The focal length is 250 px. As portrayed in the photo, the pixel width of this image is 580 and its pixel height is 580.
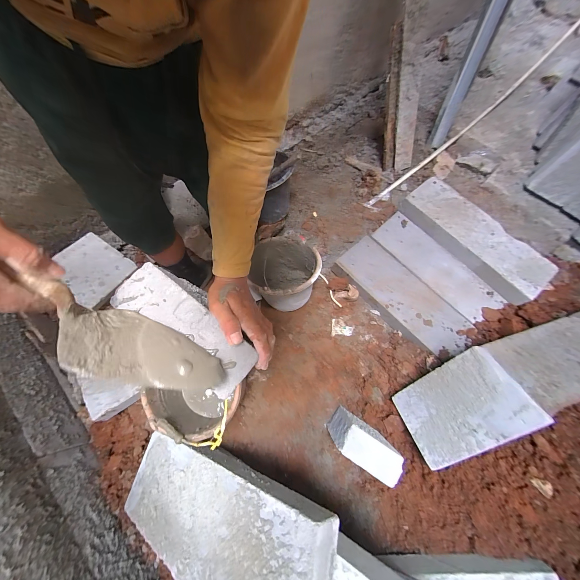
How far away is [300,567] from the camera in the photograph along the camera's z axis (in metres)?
0.365

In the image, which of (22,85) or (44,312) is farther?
(44,312)

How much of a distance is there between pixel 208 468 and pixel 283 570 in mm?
249

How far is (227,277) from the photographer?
350 millimetres

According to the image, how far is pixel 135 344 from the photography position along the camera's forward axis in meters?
0.271

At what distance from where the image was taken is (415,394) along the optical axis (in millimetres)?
739

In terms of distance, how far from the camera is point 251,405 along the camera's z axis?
78.6 cm

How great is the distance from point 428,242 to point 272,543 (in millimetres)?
1101

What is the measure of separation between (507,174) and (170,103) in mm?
1631

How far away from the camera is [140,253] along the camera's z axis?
1.022 metres

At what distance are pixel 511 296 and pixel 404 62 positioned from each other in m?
1.000

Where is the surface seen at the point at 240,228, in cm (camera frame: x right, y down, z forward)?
(-7.0, -8.7, 34.5)

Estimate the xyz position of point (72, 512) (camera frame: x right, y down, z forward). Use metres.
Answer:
(-0.520, 0.533, 0.587)

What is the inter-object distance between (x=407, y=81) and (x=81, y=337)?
1.392 metres

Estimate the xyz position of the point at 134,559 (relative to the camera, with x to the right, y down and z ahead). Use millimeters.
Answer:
(-400, 693, 632)

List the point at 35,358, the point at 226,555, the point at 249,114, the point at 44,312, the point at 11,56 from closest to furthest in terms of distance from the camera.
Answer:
the point at 249,114
the point at 11,56
the point at 226,555
the point at 35,358
the point at 44,312

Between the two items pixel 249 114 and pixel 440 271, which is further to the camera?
pixel 440 271

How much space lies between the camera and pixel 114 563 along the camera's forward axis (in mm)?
585

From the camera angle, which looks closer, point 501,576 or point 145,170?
point 145,170

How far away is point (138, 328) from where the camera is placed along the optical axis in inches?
11.37

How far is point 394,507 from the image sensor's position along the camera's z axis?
0.713 meters

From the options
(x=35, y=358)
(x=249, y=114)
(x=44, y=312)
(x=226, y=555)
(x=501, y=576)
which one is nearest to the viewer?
(x=249, y=114)

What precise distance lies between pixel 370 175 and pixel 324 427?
1181mm
